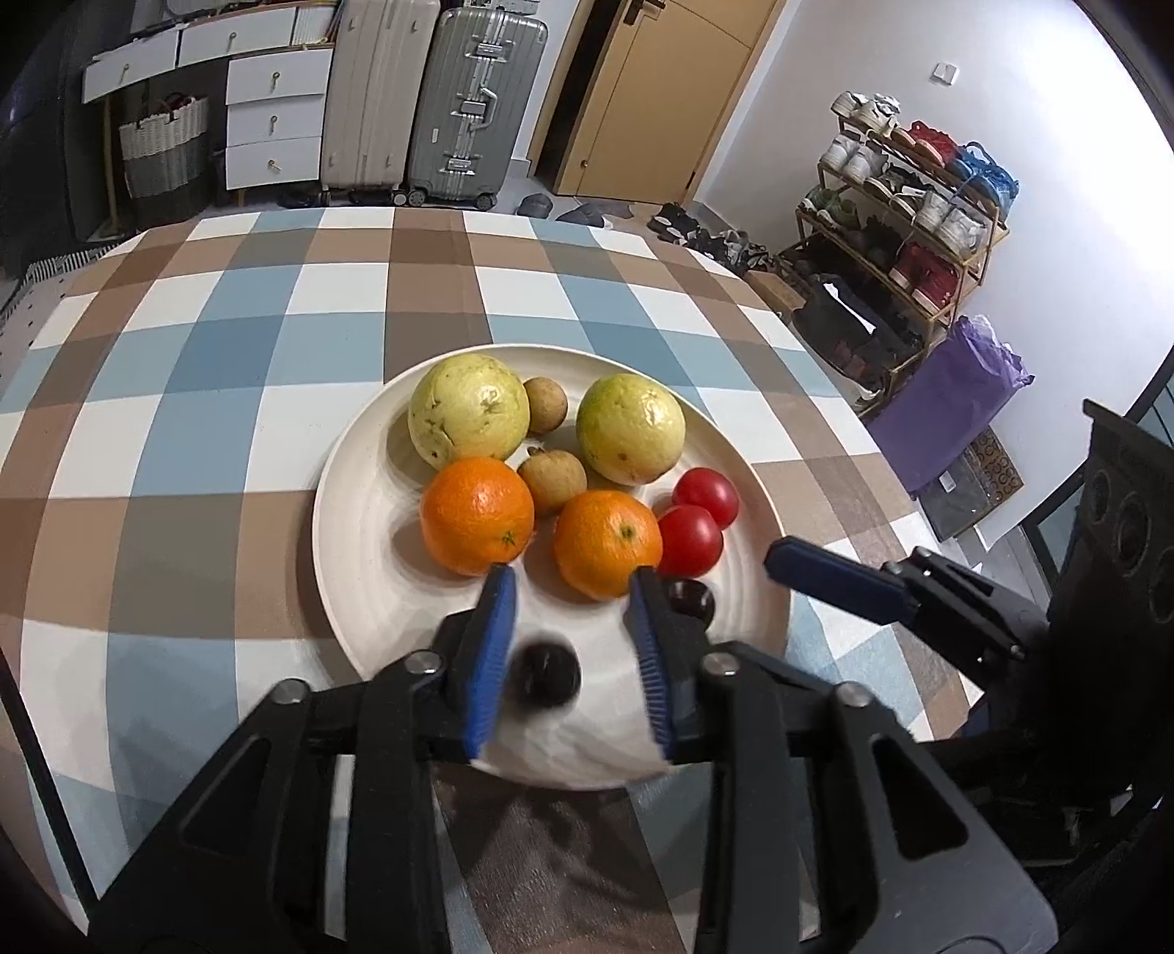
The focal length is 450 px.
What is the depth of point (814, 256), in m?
1.62
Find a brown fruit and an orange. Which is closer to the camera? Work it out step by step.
Brown fruit: at (548, 398), depth ≈ 23.7 cm
Orange: at (605, 534), depth ≈ 17.9 cm
Comparison: 17.9 < 23.7
Answer: orange
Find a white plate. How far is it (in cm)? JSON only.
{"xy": [385, 594], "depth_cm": 17.1}
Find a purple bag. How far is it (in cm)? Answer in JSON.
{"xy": [943, 382], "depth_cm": 110.2}
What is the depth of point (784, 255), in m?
1.68
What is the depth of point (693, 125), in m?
2.08
